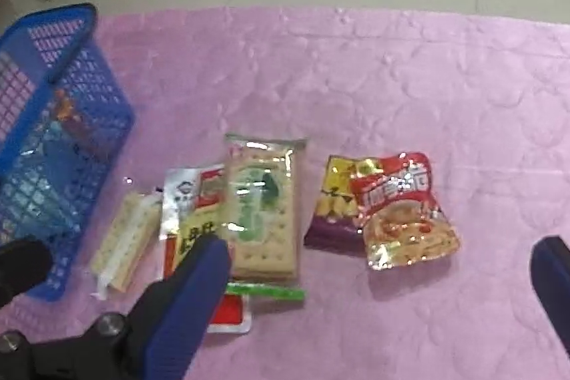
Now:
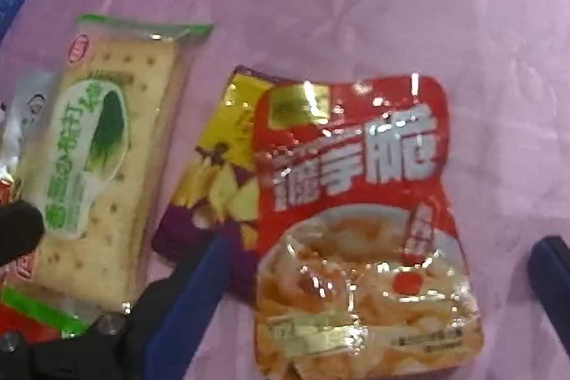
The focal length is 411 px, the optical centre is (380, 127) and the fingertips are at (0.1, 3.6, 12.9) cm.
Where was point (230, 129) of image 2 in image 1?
[337, 181]
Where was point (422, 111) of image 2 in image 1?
[419, 165]
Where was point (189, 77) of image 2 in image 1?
[302, 163]
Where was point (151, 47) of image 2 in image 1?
[281, 151]
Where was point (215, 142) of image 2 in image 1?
[331, 187]
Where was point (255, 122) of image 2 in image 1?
[350, 176]
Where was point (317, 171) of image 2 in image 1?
[382, 191]
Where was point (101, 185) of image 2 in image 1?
[271, 217]
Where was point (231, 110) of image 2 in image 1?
[335, 173]
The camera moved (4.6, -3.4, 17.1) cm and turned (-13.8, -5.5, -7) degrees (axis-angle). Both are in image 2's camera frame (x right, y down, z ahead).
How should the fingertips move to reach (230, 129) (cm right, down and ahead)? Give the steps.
Match in image 1: (337, 181)
Lens distortion: small
With the camera's turn undone = (337, 181) rotated by (13.8, 5.5, 7) degrees = (377, 78)
Shift in x = 377 - 230 = 147 px
Pixels from centre = 377 - 380 = -3 px
Depth = (focal length * move right - pixels from centre * move ahead) / shift = (411 * 4.6 - (-3) * 17.1) / 147 = (1890.6 - (-51.3)) / 147 = 1941.9 / 147 = 13.2 cm
Right of the camera ≈ -5.0 cm
Down from the camera ≈ 0.1 cm
From the fingertips = (right, down, depth) - fingertips = (-5.0, 0.1, 13.2) - (0.1, 3.6, 12.9) = (-5.1, -3.5, 0.3) cm
Between the fingers? no
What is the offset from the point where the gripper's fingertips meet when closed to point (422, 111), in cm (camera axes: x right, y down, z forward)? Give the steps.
Match in image 1: (419, 165)
Lens distortion: small
With the camera's turn undone = (419, 165) rotated by (13.8, 5.5, 7) degrees = (461, 73)
Shift in x = 461 - 422 = 39 px
Pixels from centre = 461 - 380 = 81 px
Depth = (focal length * move right - pixels from centre * move ahead) / shift = (411 * 4.6 - 81 * 17.1) / 39 = (1890.6 - 1385.1) / 39 = 505.5 / 39 = 13.0 cm
Right of the camera = (x - centre x) * depth / focal length = (422 - 380) * 13.0 / 411 = 1.3 cm
Down from the camera = (y - centre y) * depth / focal length = (111 - 127) * 13.0 / 411 = -0.5 cm
From the fingertips = (right, down, depth) - fingertips = (1.3, -0.5, 13.0) - (0.1, 3.6, 12.9) = (1.2, -4.1, 0.1) cm
Between the fingers? no
